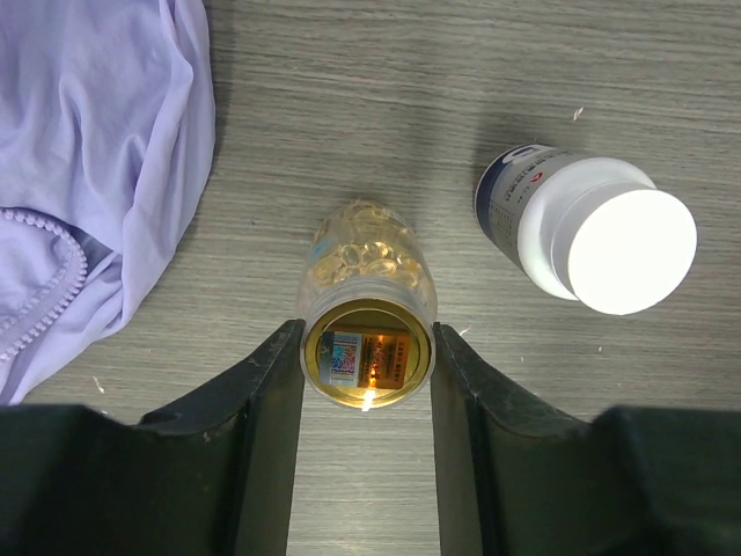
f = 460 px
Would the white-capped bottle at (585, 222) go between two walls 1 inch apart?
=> no
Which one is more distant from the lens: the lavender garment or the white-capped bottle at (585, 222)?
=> the lavender garment
